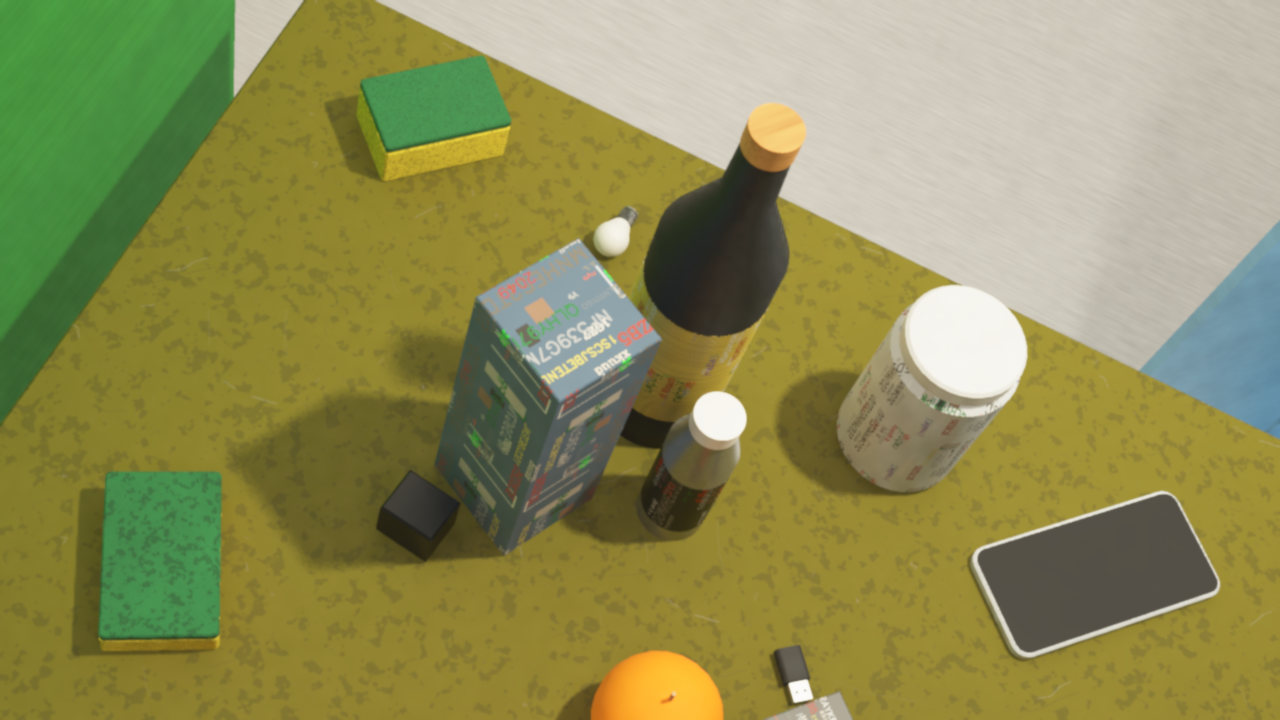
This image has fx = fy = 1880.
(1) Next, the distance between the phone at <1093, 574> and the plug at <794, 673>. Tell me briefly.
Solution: Just about 0.21 m.
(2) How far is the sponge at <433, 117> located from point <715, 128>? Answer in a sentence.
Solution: I'd say 1.17 m.
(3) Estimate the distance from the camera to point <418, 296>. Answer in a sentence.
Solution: I'd say 1.20 m.
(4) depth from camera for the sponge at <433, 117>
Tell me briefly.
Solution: Somewhere near 1.22 m.
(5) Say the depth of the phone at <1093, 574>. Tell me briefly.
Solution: Approximately 1.20 m.
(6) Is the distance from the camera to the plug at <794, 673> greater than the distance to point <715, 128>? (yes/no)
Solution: No.
